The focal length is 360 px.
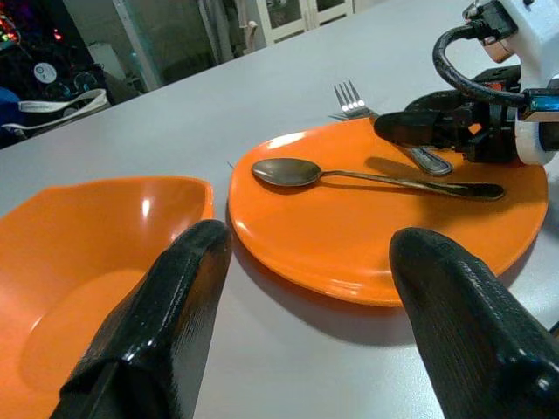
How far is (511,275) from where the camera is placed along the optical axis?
7.64 inches

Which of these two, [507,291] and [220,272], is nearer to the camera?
[507,291]

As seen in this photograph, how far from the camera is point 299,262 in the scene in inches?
8.66

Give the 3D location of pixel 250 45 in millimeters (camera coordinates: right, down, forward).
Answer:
(-94, -474, 1008)

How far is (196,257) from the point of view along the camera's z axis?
76 mm

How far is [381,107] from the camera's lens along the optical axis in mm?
397

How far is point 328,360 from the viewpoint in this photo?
179 millimetres

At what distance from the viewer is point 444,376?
0.248ft

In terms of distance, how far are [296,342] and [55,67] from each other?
0.98 meters

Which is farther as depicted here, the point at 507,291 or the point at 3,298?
the point at 3,298

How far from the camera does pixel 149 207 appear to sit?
0.25 meters

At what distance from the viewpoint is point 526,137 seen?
8.09 inches

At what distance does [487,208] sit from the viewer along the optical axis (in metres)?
0.22

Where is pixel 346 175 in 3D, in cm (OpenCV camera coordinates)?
(5.1, -2.9, 28.8)

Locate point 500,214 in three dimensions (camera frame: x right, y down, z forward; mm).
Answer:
(133, 1, 216)

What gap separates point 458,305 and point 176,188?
0.21m

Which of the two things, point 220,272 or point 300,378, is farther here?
point 300,378

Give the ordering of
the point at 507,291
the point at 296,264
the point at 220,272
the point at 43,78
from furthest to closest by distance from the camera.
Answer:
the point at 43,78 > the point at 296,264 > the point at 220,272 > the point at 507,291

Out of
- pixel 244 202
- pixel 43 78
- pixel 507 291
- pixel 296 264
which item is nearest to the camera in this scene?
pixel 507 291

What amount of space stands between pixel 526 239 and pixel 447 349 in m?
0.16

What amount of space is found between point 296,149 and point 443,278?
0.27 m

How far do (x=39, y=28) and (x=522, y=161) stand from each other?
118.0 centimetres

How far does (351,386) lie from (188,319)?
12.8 centimetres
